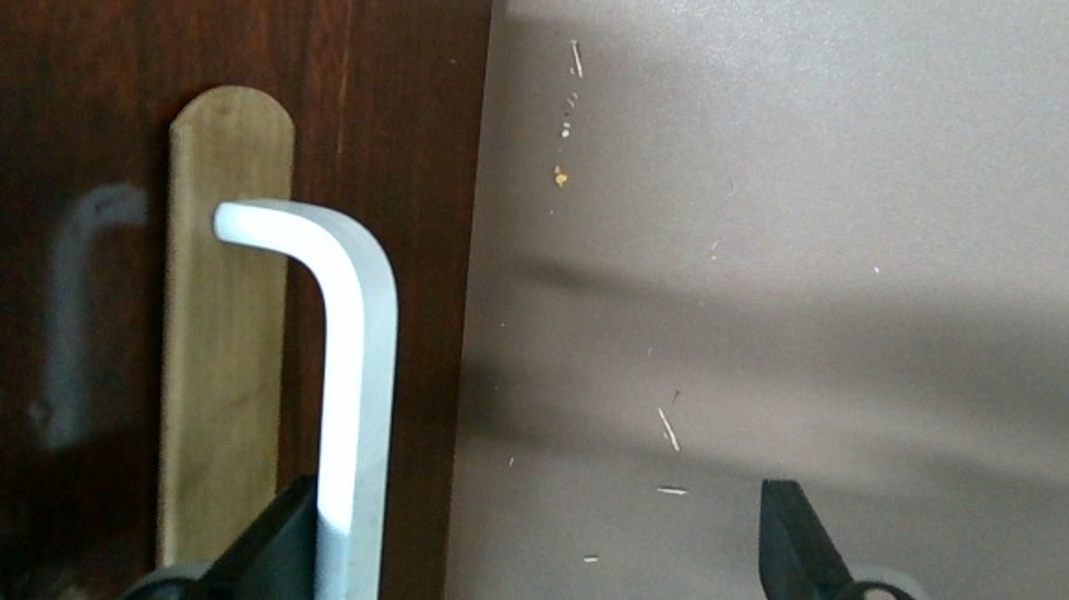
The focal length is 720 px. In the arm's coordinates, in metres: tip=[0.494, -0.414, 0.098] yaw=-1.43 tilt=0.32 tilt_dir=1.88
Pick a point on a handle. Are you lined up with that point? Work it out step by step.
Handle: pixel (360, 383)
Where the gripper would land: (659, 353)
Error right in the image ≈ -0.021 m
Error up in the image ≈ 0.038 m, after correcting for the viewing angle (in raw pixels, the point is below the landing spot)
Image right, in the arm's axes = (cos(yaw), sin(yaw)) = (cos(-1.43), sin(-1.43)) = (0.140, -0.990)
Image up, in the arm's axes = (-sin(yaw), cos(yaw)) = (0.990, 0.140)
Move = error right · image right + error up · image up = -0.021 · (0.140, -0.990) + 0.038 · (0.990, 0.140) = (0.035, 0.026) m
Goal = tip + move = (0.494, -0.414) + (0.035, 0.026) = (0.529, -0.388) m
Length of the move = √(0.035² + 0.026²) = 0.044 m
Lined up (within 0.02 m)? 0.044 ≥ 0.02, so no
